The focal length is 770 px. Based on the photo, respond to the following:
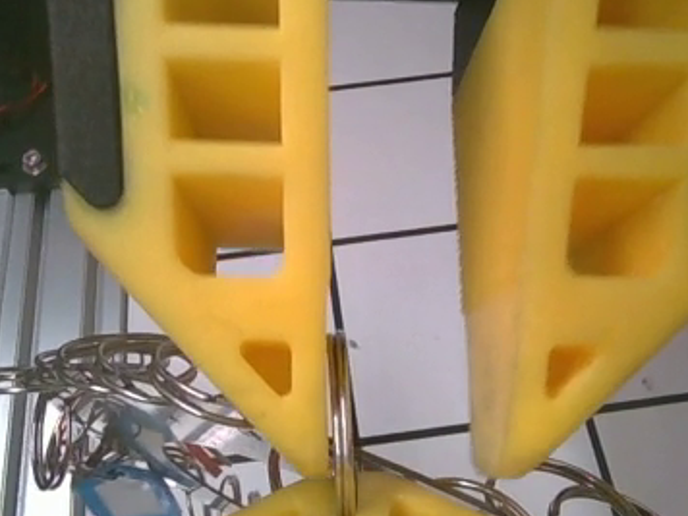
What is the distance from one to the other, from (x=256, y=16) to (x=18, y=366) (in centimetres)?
30.7

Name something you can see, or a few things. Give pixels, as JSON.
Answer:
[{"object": "keyring", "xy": [337, 395]}]

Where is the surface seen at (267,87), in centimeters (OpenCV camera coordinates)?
(-0.8, -1.7, 7.6)

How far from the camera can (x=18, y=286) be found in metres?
0.37

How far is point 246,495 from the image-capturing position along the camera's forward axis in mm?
312

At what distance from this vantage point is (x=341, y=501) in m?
0.08

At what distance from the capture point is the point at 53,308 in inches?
14.25

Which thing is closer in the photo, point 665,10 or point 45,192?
point 665,10

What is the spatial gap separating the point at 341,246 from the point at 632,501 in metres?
0.17

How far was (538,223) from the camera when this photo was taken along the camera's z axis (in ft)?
0.25

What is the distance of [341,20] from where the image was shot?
452 mm

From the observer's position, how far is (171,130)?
0.07m

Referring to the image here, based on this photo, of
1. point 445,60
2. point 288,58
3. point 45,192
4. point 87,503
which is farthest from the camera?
point 445,60

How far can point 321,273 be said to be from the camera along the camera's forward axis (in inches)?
2.98

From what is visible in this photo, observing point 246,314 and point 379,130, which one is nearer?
point 246,314

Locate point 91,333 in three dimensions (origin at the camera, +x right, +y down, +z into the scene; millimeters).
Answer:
(-118, 35, 354)

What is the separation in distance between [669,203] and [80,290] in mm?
331

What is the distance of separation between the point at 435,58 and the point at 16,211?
0.24 metres
